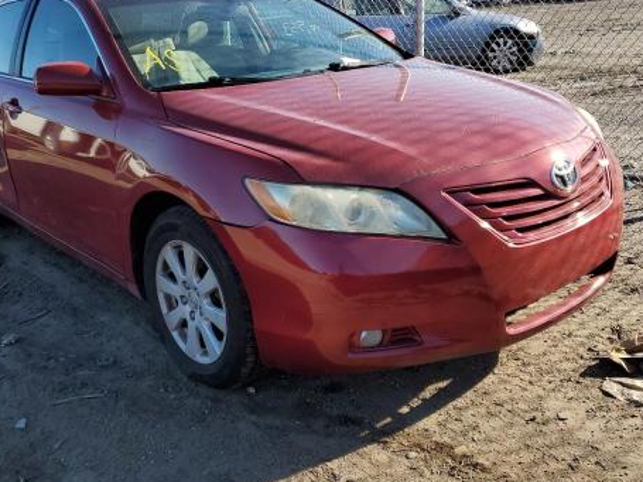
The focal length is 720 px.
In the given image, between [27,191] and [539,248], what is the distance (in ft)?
9.40

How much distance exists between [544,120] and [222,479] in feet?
6.09

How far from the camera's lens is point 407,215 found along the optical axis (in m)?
2.42

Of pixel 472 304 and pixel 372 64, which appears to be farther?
pixel 372 64

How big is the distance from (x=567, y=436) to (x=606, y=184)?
1022 millimetres

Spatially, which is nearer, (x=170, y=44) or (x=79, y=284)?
(x=170, y=44)

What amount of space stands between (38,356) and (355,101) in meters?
1.90

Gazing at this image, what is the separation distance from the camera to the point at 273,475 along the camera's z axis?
8.26 feet

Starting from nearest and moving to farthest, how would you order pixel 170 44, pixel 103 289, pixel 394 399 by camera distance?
1. pixel 394 399
2. pixel 170 44
3. pixel 103 289

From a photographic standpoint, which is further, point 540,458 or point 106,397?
point 106,397

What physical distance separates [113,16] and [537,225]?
2279 mm

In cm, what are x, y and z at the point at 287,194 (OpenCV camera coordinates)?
(-12, -16, 246)

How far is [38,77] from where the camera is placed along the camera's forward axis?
10.6 ft

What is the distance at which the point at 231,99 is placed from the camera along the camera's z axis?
305 centimetres

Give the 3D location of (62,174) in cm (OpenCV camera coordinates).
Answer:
(-130, -33, 359)

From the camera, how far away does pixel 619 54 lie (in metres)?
13.0

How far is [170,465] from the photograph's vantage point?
102 inches

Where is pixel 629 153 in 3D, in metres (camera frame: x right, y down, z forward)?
(2.58, -0.74, 6.08)

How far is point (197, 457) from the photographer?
2.62 metres

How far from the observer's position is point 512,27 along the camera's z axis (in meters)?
9.98

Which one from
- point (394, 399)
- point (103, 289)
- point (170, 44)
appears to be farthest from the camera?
point (103, 289)

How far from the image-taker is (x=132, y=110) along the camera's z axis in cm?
307

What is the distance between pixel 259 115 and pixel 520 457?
1.59 meters
